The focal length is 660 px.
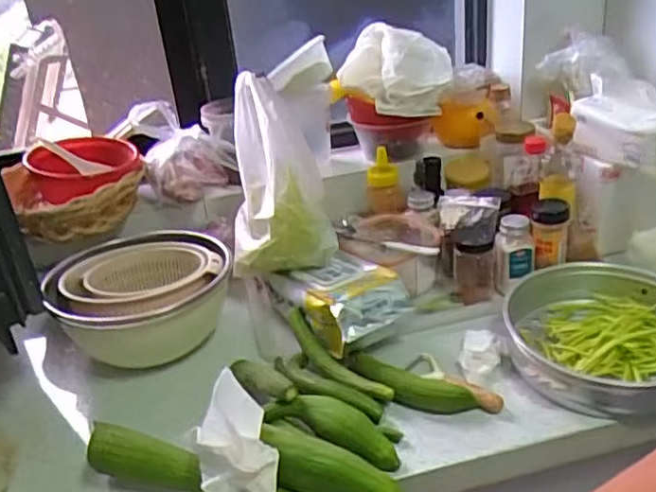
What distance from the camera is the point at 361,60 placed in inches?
45.98

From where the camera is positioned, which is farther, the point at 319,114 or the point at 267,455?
the point at 319,114

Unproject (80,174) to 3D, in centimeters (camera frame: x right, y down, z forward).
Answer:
(-41.0, -11.9, 109.6)

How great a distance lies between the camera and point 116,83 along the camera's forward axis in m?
1.241

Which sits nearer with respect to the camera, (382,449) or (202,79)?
(382,449)

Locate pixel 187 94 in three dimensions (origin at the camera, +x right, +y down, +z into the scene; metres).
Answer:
(-0.256, -0.278, 1.207)

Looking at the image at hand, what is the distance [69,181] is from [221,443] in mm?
604

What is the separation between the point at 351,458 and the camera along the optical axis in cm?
64.6

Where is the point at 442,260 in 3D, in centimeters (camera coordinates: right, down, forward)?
(18.6, 2.4, 106.5)

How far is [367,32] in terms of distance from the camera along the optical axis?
3.811 feet

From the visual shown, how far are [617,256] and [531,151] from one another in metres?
0.211

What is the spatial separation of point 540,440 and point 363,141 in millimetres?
669

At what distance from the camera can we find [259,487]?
64.2cm

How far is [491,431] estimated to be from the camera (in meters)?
0.751

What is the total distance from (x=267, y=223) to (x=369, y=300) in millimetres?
186

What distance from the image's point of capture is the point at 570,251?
3.274 feet

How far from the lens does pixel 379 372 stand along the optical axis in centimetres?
82.3

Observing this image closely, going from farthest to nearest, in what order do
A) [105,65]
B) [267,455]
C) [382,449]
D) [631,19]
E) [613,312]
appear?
[105,65], [631,19], [613,312], [382,449], [267,455]

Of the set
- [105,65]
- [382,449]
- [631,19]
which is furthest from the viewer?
[105,65]

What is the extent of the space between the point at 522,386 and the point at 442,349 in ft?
0.462

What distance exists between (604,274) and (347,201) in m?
0.446

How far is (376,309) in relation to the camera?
847 mm

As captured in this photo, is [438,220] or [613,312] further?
[438,220]
